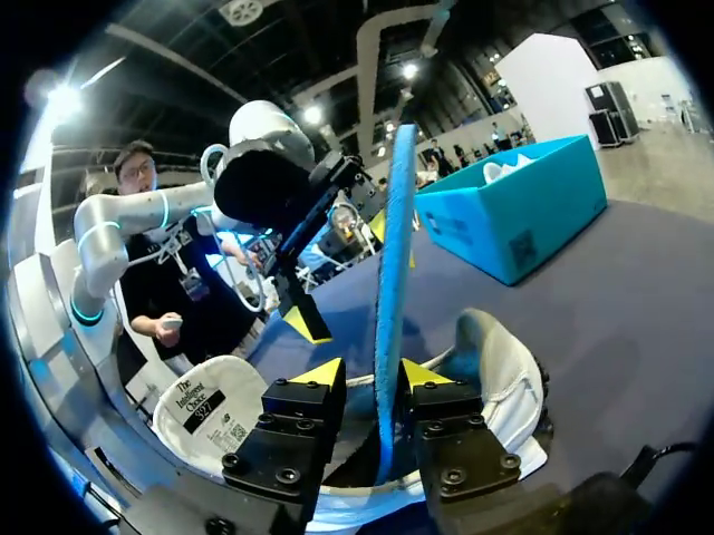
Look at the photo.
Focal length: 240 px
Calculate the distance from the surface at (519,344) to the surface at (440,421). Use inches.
2.6
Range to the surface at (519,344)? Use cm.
10.1
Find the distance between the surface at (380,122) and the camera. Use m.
6.191
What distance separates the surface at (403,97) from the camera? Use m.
5.792
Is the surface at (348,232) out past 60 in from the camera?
Yes.
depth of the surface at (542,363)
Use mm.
163
